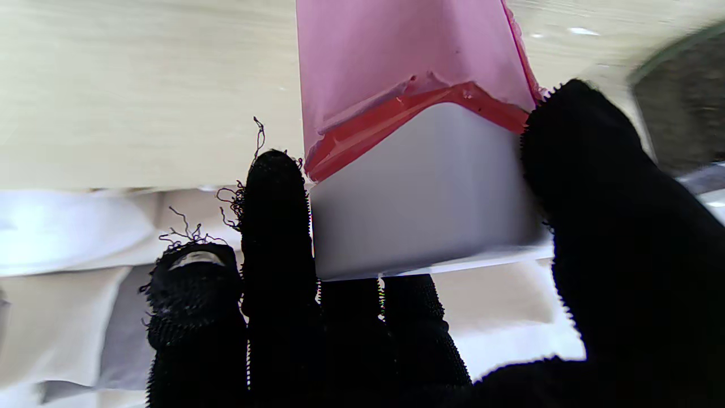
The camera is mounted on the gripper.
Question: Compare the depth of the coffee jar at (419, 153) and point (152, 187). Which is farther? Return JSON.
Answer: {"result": "point (152, 187)"}

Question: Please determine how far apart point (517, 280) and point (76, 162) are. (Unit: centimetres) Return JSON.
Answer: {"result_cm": 71.4}

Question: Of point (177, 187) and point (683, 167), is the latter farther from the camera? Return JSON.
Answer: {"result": false}

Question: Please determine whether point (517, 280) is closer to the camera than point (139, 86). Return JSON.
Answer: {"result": false}

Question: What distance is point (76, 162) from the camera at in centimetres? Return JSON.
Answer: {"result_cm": 41.5}

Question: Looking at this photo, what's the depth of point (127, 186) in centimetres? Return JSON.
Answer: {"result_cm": 52.1}

